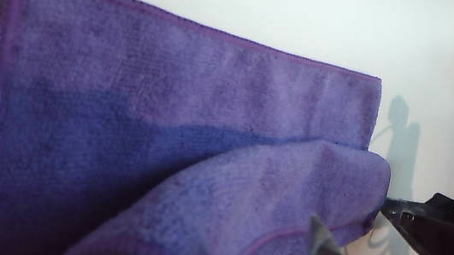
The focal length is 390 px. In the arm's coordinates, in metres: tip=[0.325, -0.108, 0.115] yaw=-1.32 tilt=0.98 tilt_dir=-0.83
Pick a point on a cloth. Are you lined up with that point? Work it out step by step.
Cloth: at (122, 91)
Going straight down, the gripper lands at: (76, 159)
Offset right in the image ≈ 0.016 m
Offset up in the image ≈ 0.025 m
Image right, in the arm's axes = (cos(yaw), sin(yaw)) = (cos(-1.32), sin(-1.32)) = (0.248, -0.969)
Image up, in the arm's axes = (-sin(yaw), cos(yaw)) = (0.969, 0.248)
Move = offset right × image right + offset up × image up = 0.016 × (0.248, -0.969) + 0.025 × (0.969, 0.248) = (0.028, -0.009) m
New position = tip + move = (0.325, -0.108) + (0.028, -0.009) = (0.353, -0.117) m
Length of the move = √(0.028² + (-0.009)²) = 0.029 m
Lined up (within 0.02 m)? 0.029 ≥ 0.02, so no
